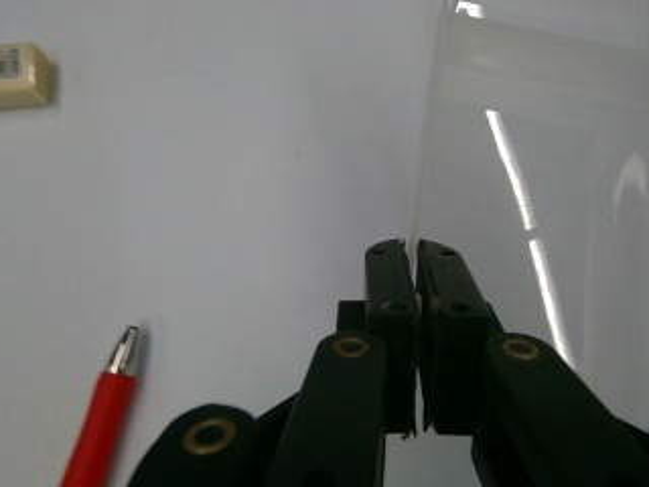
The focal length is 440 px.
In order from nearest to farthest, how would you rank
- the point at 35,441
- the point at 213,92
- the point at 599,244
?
the point at 35,441, the point at 599,244, the point at 213,92

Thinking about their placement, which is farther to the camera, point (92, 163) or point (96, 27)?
point (96, 27)

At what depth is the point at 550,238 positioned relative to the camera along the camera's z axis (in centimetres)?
17.8

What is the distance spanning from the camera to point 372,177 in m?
0.18

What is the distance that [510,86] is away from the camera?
201mm

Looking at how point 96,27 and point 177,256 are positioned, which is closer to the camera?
point 177,256

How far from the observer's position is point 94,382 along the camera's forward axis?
0.525ft

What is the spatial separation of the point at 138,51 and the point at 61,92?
37mm

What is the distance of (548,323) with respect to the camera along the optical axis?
0.546ft

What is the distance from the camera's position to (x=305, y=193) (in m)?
0.18

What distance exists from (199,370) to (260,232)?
56mm

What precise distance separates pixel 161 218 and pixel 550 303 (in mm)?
158

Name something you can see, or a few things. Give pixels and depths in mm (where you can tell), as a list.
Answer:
- thin clear wall (562, 203)
- red pen (102, 416): 147 mm

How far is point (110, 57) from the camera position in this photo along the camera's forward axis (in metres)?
0.20

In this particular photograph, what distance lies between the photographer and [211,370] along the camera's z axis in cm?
16.1

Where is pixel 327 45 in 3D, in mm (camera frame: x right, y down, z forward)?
(2, -93, 207)

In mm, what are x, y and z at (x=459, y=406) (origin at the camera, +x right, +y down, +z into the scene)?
(23, 28, 73)

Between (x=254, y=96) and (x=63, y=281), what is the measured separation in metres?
0.11
